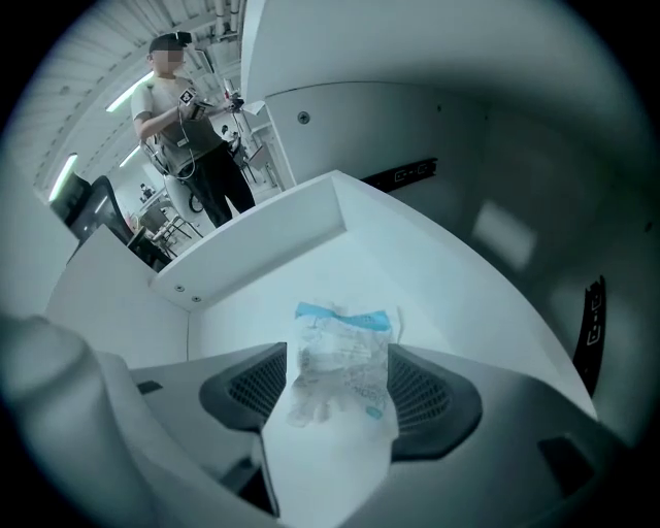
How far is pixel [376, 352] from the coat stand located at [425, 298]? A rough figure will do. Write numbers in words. Not visible
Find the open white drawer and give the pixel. [258, 242]
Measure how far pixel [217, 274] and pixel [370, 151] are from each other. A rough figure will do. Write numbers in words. Twenty-eight centimetres
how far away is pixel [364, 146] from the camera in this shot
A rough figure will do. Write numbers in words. Nineteen centimetres
